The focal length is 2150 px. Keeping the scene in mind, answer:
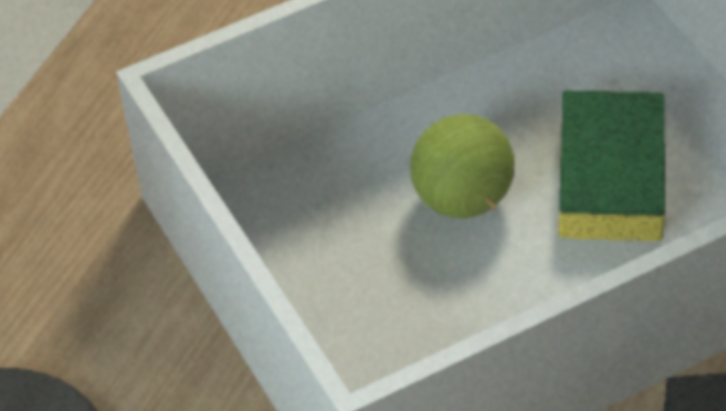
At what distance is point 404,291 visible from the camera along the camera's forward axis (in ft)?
4.476

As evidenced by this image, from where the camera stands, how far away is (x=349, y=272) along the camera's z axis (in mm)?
1376

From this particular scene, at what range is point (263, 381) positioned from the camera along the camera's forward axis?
4.319 ft

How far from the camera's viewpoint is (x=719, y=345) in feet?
4.328

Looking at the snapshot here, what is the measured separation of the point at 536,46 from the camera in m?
1.497

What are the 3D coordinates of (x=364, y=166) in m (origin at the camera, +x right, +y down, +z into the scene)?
(0.001, -0.026, 1.433)

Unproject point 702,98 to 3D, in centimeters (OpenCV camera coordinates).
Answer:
(23.1, -7.2, 145.7)

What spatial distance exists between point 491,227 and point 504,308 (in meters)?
0.067

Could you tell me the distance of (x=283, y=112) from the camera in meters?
1.426

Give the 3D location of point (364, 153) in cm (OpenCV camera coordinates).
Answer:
(0.1, -3.5, 144.1)

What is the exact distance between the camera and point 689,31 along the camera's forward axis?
1488 millimetres

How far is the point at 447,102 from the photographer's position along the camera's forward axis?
1.467 meters

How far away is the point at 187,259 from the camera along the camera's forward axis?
4.511 ft
